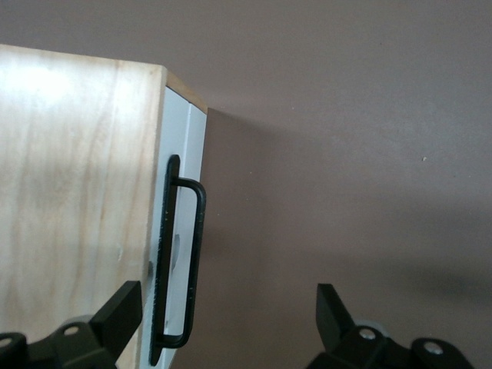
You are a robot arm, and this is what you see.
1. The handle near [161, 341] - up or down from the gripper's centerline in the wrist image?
Down in the wrist-cam view.
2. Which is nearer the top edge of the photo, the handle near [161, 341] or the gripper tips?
The gripper tips are nearer the top of the photo than the handle near [161, 341].
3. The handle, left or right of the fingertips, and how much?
69 millimeters to the left, more or less.
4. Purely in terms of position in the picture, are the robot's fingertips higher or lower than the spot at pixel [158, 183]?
The robot's fingertips are lower in the picture.
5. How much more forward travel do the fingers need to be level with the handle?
About 98 millimeters along the axis.
